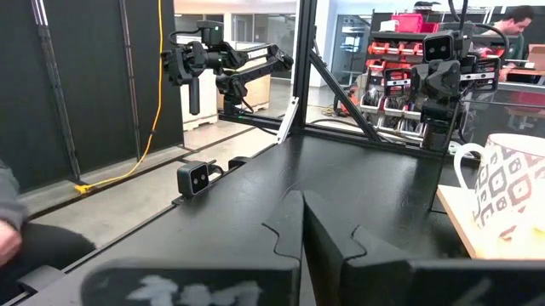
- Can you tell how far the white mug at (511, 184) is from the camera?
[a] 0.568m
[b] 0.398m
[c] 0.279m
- c
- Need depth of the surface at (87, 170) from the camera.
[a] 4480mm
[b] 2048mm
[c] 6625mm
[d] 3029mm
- b
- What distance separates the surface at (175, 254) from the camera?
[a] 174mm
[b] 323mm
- b
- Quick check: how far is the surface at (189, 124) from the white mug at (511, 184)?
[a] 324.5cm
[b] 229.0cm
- a
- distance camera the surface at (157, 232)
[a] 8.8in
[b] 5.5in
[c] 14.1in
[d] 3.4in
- c
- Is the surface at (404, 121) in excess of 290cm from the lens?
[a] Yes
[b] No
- b
